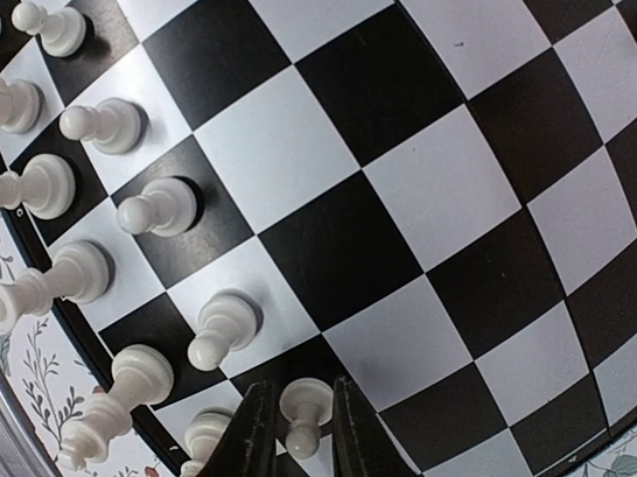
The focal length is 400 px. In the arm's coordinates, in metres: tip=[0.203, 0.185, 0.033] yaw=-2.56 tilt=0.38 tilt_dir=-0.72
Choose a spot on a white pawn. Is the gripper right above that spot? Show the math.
White pawn: pixel (305, 419)
Where the gripper would land: (304, 385)
Error right in the picture: about 0.001 m
Error up in the picture: about -0.006 m
Picture right, in the arm's axes = (cos(yaw), sin(yaw)) = (cos(-2.56), sin(-2.56)) = (-0.836, -0.549)
Picture up, in the arm's axes = (-sin(yaw), cos(yaw)) = (0.549, -0.836)
Move = error right * picture right + error up * picture up = 0.001 * (-0.836, -0.549) + (-0.006) * (0.549, -0.836) = (-0.004, 0.004) m
Target = tip + move = (0.203, 0.185) + (-0.004, 0.004) = (0.199, 0.189) m
Length of the move = sqrt((-0.004)^2 + 0.004^2) = 0.006 m
Lined up (within 0.02 m)? 0.006 < 0.02, so yes
